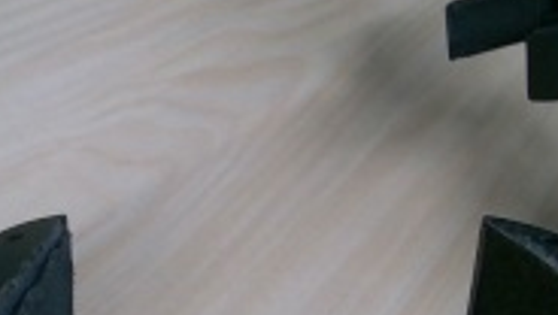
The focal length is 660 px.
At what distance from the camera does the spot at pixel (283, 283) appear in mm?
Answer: 230 millimeters
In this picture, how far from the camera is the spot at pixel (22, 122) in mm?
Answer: 203 millimeters
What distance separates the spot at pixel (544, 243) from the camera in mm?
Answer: 78 millimeters
